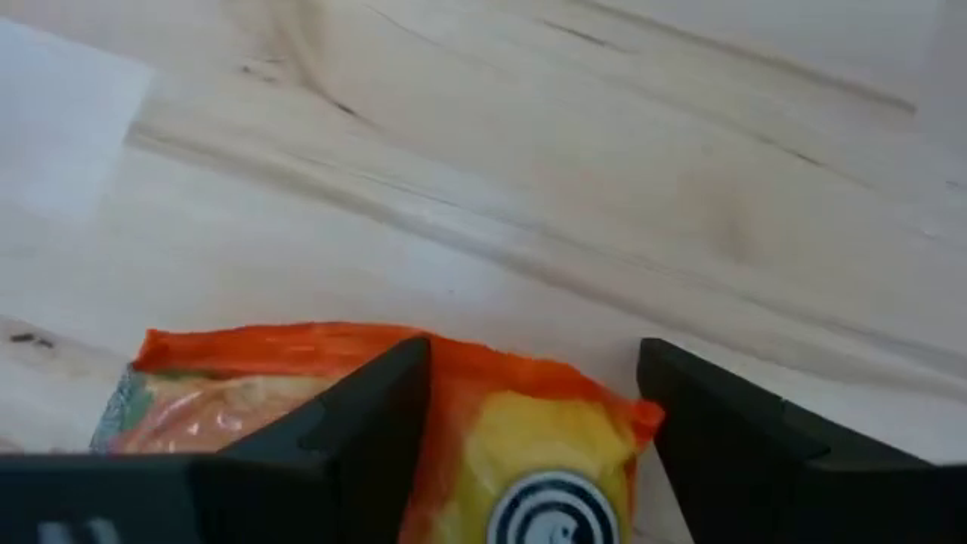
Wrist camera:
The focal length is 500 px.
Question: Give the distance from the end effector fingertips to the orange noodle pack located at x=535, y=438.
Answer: About 2.7 centimetres

